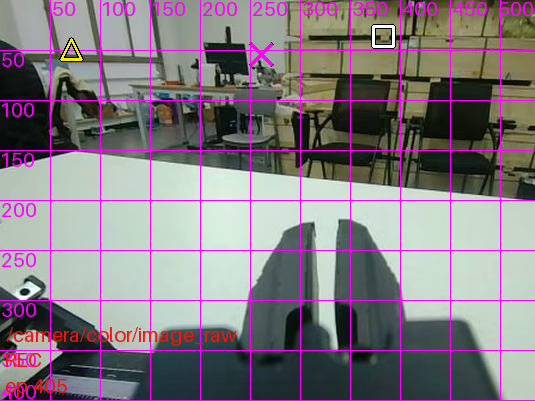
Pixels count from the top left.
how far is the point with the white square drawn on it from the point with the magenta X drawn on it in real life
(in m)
That's roughly 2.05 m.

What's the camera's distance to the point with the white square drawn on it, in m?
About 2.94 m from the camera.

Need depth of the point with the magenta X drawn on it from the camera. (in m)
I'd say 4.68 m.

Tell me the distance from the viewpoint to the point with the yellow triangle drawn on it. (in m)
I'd estimate 4.73 m.

